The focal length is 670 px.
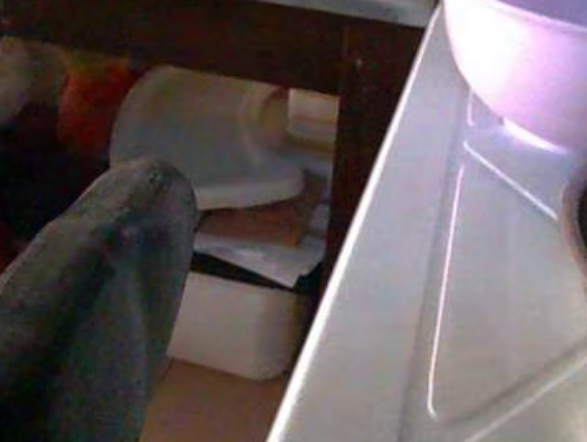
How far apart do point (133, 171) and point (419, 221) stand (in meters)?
0.155

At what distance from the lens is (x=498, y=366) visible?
0.575 ft

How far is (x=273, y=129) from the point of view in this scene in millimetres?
1095

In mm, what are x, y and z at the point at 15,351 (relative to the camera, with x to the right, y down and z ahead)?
(-24, 11, 62)

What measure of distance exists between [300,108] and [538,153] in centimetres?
81.0

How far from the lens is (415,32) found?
47.0 cm

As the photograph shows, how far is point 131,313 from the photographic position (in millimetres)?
78

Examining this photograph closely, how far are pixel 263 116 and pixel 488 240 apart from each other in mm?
930

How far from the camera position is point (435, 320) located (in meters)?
0.190

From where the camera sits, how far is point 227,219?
38.13 inches

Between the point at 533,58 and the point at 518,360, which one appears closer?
the point at 518,360

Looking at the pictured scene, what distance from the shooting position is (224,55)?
21.51 inches

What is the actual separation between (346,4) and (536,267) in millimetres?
311

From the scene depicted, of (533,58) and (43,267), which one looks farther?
(533,58)

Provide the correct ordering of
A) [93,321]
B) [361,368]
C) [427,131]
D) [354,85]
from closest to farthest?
[93,321], [361,368], [427,131], [354,85]

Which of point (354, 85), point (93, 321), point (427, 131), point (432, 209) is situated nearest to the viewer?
point (93, 321)

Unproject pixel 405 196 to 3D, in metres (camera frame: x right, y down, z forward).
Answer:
(0.042, -0.010, 0.246)

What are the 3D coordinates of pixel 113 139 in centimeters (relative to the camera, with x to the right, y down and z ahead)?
(-27.7, -12.9, 107.3)

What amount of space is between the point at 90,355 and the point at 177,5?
0.492 meters

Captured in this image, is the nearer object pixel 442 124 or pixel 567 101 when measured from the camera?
pixel 567 101

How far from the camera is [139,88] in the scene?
1184 millimetres

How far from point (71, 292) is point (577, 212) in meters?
0.163

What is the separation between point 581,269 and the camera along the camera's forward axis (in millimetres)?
169
